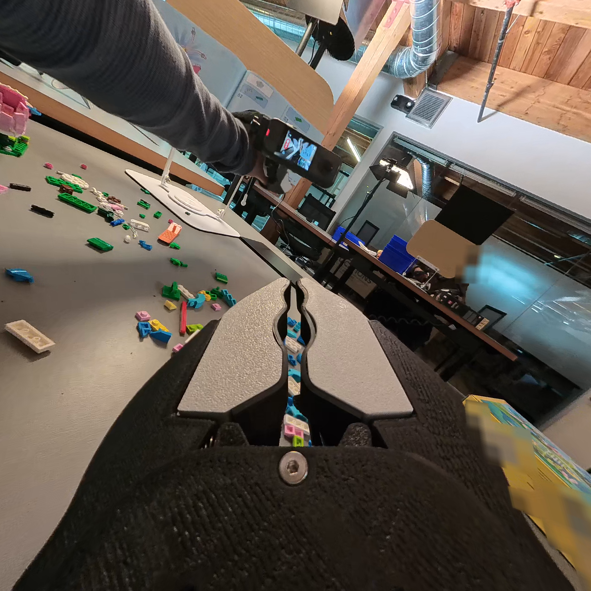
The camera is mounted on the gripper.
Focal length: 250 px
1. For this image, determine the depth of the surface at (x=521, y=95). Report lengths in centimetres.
The depth is 289.8 cm.
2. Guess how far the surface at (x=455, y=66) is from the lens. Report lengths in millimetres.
I'd say 3197 mm.
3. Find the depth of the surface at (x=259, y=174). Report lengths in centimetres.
Roughly 38.1 cm.
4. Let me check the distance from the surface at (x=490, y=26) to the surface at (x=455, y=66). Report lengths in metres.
It comes to 0.555 m.
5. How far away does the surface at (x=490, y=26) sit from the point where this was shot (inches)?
I'd estimate 104.2 in.
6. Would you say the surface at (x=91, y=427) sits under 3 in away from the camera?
no
